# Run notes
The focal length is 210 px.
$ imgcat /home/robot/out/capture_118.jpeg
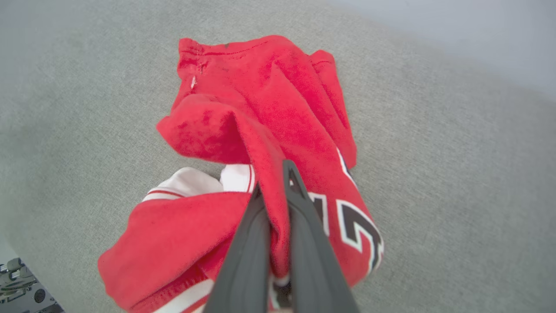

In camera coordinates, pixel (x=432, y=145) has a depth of 0.22 meters.
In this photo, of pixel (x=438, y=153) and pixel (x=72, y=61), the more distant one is pixel (x=72, y=61).
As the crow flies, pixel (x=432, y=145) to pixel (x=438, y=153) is 0.01 meters.
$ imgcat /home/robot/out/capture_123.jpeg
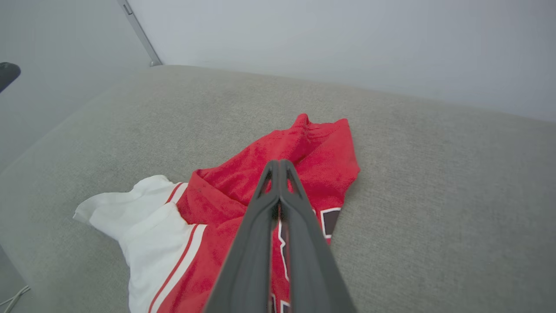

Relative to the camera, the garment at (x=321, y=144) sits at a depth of 0.27 meters.
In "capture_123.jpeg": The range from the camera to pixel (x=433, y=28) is 0.42 meters.
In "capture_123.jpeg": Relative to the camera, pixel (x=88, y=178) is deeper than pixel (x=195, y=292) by 0.16 meters.
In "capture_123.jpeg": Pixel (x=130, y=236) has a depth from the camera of 0.22 meters.
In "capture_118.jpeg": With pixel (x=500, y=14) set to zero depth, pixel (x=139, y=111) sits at -0.09 meters.
